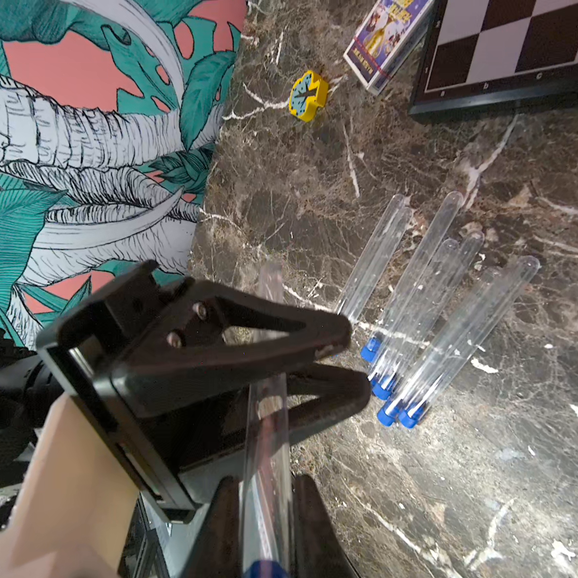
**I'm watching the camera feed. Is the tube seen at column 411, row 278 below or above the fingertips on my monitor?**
above

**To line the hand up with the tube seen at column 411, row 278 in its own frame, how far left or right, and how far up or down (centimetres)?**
right 13.6 centimetres / down 2.8 centimetres

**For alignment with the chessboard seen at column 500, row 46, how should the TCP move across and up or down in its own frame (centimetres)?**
right 16.6 centimetres / up 13.6 centimetres

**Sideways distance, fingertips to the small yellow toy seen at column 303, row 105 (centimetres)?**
right 4.9 centimetres

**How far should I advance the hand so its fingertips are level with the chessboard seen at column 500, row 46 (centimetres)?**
22.3 centimetres

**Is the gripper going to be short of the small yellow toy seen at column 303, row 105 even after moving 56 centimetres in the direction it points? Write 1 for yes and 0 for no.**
0

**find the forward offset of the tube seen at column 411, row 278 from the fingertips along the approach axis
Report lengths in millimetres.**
221 millimetres

